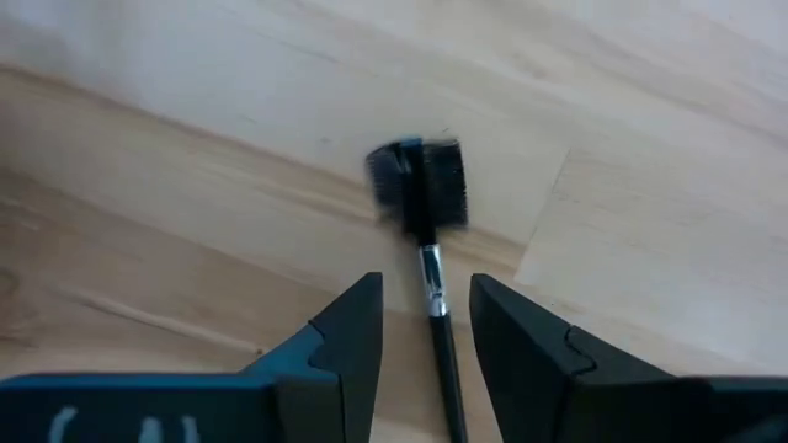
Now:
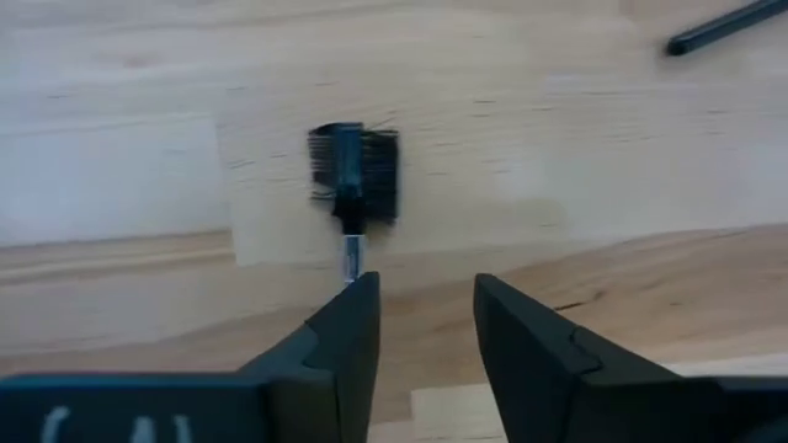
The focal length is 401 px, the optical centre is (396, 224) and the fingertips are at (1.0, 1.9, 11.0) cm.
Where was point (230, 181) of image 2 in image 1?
[549, 210]
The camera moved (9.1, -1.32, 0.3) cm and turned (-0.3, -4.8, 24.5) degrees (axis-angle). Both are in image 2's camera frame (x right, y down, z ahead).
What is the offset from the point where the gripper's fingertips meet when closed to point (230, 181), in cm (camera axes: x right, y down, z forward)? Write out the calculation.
Match in image 1: (549, 210)
Lens distortion: small
Without the rotation = (549, 210) rotated by (0.3, 4.8, -24.5) degrees = (567, 136)
Parallax in x = 567 − 230 = 337 px
Pixels from centre = 567 − 396 = 171 px
Depth = (focal length × move right − pixels from centre × move ahead) / parallax = (401 × 9.1 − 171 × 0.3) / 337 = (3649.1 − 51.3) / 337 = 3597.8 / 337 = 10.7 cm
Right of the camera = (x − centre x) × depth / focal length = (230 − 396) × 10.7 / 401 = -4.4 cm
Down from the camera = (y − centre y) × depth / focal length = (181 − 224) × 10.7 / 401 = -1.1 cm
From the fingertips = (right, down, depth) − fingertips = (-4.4, -1.1, 10.7) − (1.0, 1.9, 11.0) = (-5.4, -3.0, -0.3) cm
Between the fingers? no
